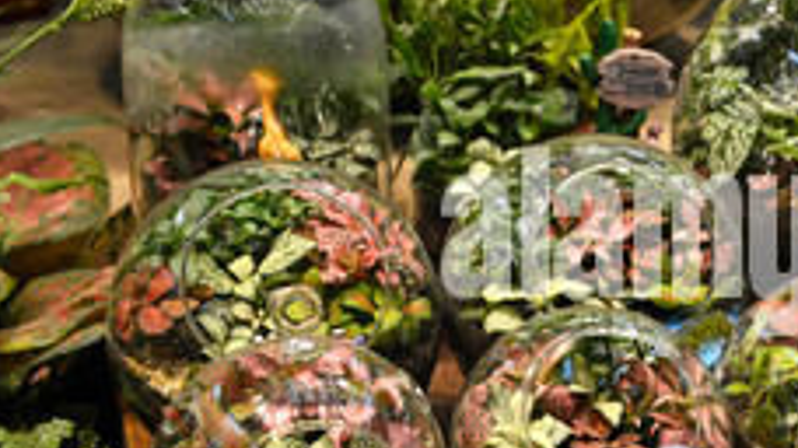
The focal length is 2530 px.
<question>Tell me the distance from the viewpoint to the spot at pixel <519, 47>. Reply in plain English.</question>
<answer>It's about 1.26 m away.</answer>
<question>In three-dimensional space, how far apart are the spherical glass bowl at <267, 278> and the spot at pixel <243, 33>? Reply in plain English.</question>
<answer>They're about 0.18 m apart.</answer>
<question>Which one is more in the foreground, the spot at pixel <197, 99> or the spot at pixel <271, 376>? Reply in plain English.</question>
<answer>The spot at pixel <271, 376> is in front.</answer>
<question>Let me know the depth of the spherical glass bowl at <267, 278>. Reply in plain English.</question>
<answer>Estimated at 1.11 m.</answer>
<question>Estimate the camera's range to the spot at pixel <243, 33>. Reply in plain English.</question>
<answer>About 1.24 m.</answer>
<question>How distant is the spot at pixel <271, 376> from the spot at pixel <197, 99>? Reply in plain English.</question>
<answer>I'd say 0.27 m.</answer>
